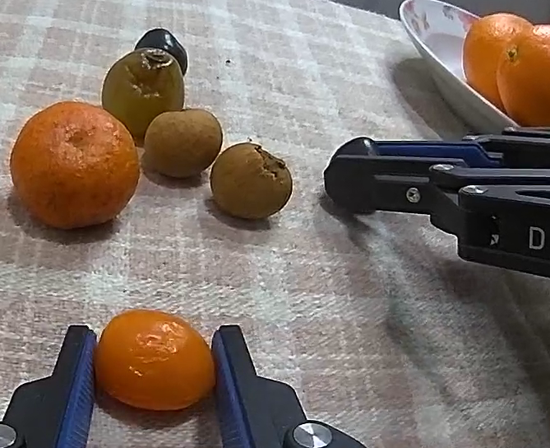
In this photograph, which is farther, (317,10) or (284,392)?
(317,10)

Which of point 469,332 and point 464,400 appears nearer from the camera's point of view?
point 464,400

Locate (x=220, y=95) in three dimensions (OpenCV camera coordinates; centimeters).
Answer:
(-2.3, -5.7, 22.0)

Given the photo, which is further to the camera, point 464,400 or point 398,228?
point 398,228

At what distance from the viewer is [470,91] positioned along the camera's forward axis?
0.794 ft

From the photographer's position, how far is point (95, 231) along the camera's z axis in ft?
0.478

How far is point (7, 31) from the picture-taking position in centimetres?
20.3

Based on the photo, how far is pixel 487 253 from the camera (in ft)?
0.379

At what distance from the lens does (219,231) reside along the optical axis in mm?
164

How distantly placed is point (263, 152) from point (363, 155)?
38mm

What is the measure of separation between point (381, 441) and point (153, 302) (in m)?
0.076

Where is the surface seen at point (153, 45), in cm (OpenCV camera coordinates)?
(-4.9, -7.5, 19.9)

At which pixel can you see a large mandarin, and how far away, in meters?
(75, 164), 0.129 meters

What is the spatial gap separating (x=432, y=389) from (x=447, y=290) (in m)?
0.045

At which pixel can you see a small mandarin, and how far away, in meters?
(154,360), 0.106 meters

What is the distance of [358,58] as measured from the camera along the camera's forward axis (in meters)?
0.301

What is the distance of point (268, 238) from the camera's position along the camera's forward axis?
170 millimetres

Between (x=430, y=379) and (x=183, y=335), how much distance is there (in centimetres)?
8.6

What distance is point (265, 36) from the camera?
276mm

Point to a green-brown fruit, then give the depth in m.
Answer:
[145, 86], 0.175 m
